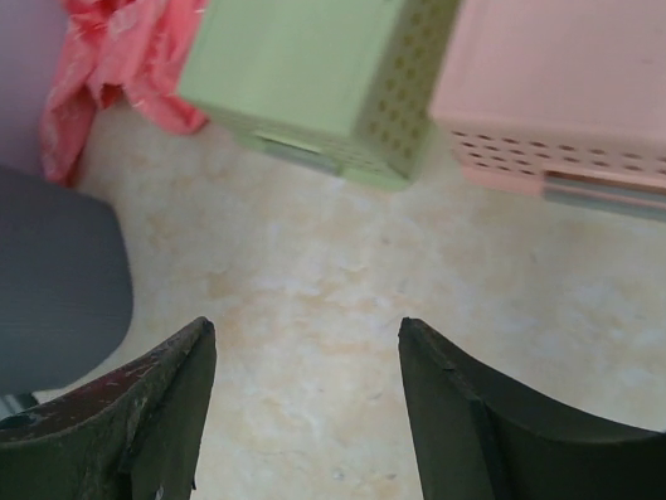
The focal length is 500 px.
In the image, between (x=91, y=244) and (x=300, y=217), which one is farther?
(x=91, y=244)

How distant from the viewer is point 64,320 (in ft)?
1.517

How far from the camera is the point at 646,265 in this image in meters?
0.279

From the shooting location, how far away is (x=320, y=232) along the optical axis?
40.7cm

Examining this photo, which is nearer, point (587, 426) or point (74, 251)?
point (587, 426)

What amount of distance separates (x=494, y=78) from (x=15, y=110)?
24.51 inches

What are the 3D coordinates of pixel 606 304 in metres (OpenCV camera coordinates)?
(0.158, 0.031, 0.286)

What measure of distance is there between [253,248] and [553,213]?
24.9 centimetres

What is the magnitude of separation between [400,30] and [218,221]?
25.2 centimetres

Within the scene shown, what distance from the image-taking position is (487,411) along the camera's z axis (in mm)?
80

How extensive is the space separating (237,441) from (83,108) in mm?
466

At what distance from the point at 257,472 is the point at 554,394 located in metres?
0.240

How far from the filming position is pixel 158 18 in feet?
1.531

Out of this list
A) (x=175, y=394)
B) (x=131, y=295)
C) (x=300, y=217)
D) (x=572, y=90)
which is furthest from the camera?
(x=131, y=295)

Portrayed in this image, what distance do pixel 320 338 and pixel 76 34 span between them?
0.501 meters

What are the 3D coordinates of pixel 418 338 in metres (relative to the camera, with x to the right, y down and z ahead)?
(0.022, 0.022, 0.125)

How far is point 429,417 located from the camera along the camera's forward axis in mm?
112

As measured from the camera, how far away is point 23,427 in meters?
0.069

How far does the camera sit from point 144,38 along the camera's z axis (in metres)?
0.466

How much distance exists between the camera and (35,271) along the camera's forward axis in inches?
17.41

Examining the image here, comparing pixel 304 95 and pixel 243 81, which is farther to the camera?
pixel 243 81

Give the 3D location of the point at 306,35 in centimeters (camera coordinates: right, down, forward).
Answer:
(-1.8, -14.7, 33.9)

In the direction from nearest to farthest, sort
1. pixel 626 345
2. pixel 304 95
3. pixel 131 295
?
pixel 626 345, pixel 304 95, pixel 131 295
